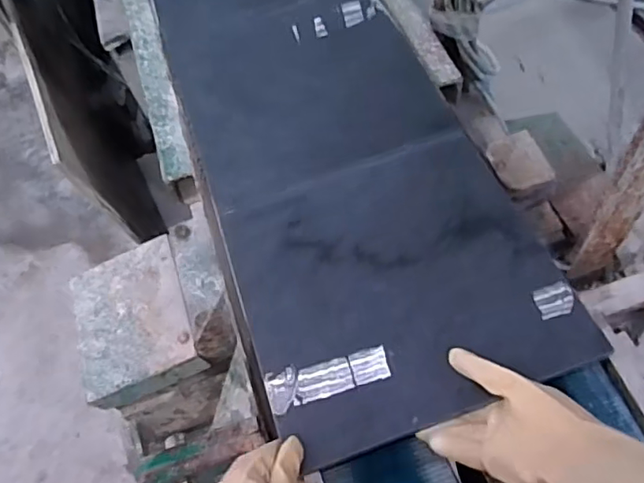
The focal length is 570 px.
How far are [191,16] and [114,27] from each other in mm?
180

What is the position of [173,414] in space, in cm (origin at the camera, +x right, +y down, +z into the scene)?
(-29.8, 34.7, 114.4)

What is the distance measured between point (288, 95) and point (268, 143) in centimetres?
7.8

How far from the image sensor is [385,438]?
19.59 inches

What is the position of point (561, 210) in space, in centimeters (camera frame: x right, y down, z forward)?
(35.6, -4.6, 84.1)

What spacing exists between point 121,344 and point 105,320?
0.063m

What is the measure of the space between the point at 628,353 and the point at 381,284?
0.265 m

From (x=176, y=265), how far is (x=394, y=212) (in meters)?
0.582

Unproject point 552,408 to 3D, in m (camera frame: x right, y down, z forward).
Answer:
(0.178, 0.129, 0.438)

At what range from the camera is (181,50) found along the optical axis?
31.26 inches

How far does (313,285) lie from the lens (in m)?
0.573

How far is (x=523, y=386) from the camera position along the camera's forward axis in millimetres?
457

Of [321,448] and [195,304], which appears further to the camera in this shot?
[195,304]

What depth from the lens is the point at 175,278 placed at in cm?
106.4

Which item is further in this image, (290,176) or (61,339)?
(61,339)

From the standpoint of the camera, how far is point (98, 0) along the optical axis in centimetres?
95.4

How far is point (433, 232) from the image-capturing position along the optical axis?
586mm

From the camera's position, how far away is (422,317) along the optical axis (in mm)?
538

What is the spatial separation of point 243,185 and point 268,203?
0.140 feet

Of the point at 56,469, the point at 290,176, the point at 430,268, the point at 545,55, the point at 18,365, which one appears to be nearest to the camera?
the point at 430,268

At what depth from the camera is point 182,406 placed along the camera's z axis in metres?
1.134

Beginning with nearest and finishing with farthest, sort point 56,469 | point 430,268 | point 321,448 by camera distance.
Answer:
point 321,448 → point 430,268 → point 56,469

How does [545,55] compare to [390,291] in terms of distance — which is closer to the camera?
[390,291]
